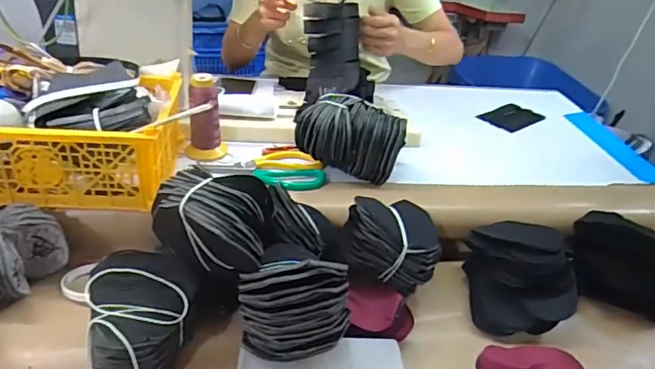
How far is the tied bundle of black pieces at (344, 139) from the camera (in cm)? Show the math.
Opposite edges: (295, 116), (395, 162)
Physical span: about 15.7 cm
Apparent span = sqrt((395 - 295)^2 + (162 - 116)^2) = 110 px
Focal length: about 510 px
Depth = focal length * physical span / apparent span = 510 * 15.7 / 110 = 72.8 cm
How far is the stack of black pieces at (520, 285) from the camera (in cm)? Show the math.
Opposite edges: (462, 269), (574, 269)
Physical span: about 14.1 cm
Apparent span = 574 - 462 = 112 px
Depth = focal length * physical span / apparent span = 510 * 14.1 / 112 = 64.2 cm
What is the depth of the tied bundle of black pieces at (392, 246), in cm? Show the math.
Opposite edges: (404, 199), (404, 296)
Physical span: about 12.0 cm
Apparent span = 296 - 199 = 97 px
Depth = focal length * physical span / apparent span = 510 * 12.0 / 97 = 63.1 cm
